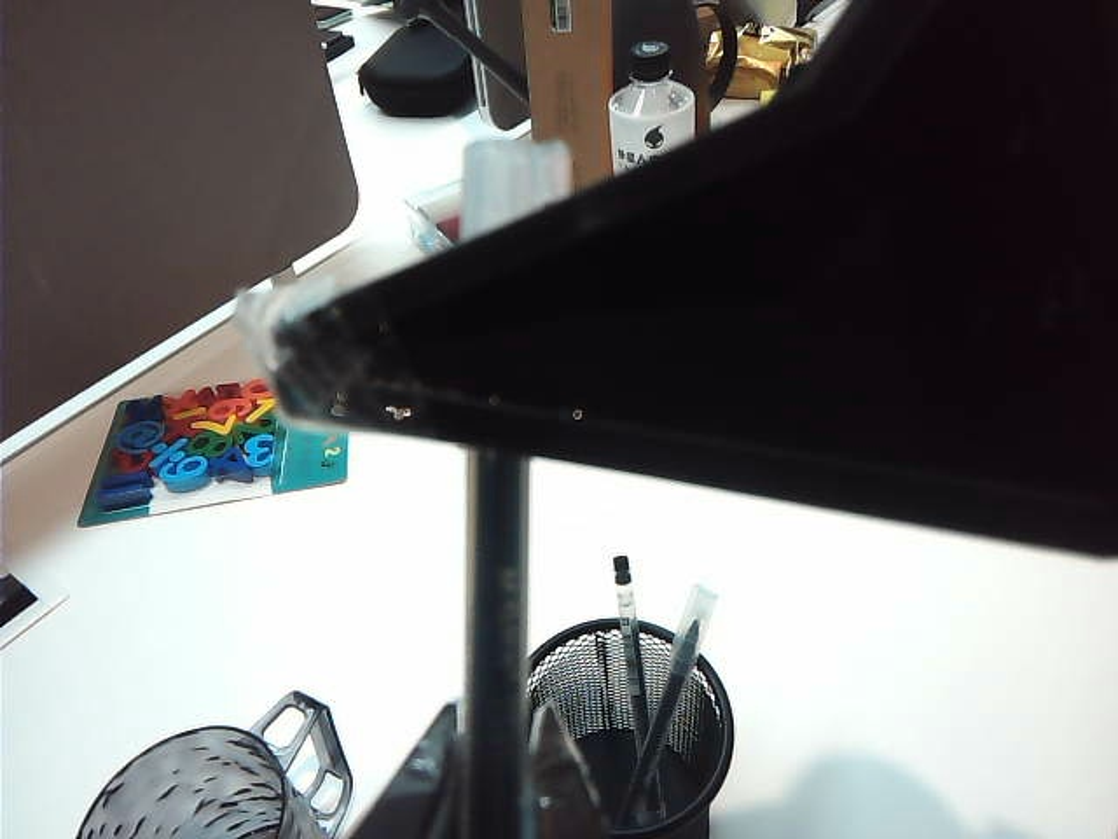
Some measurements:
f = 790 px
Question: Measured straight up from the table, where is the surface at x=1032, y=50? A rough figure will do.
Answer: It's 15in up.

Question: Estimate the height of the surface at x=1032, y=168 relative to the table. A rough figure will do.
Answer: It's 14in up.

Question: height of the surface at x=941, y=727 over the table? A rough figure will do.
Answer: It's 0in up.

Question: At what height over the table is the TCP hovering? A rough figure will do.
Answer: The drop is 12in.

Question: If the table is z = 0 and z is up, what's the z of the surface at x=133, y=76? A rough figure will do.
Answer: It's 8in up.

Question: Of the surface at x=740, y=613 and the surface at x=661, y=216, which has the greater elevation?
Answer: It's the surface at x=661, y=216.

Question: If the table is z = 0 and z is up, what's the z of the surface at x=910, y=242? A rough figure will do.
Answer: It's 14in up.

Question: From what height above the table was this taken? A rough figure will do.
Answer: It's 16in up.

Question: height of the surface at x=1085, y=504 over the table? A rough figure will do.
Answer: It's 14in up.

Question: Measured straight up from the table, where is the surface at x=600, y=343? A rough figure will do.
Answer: Its height is 14in.

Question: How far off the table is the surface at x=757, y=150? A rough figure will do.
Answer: Its height is 14in.

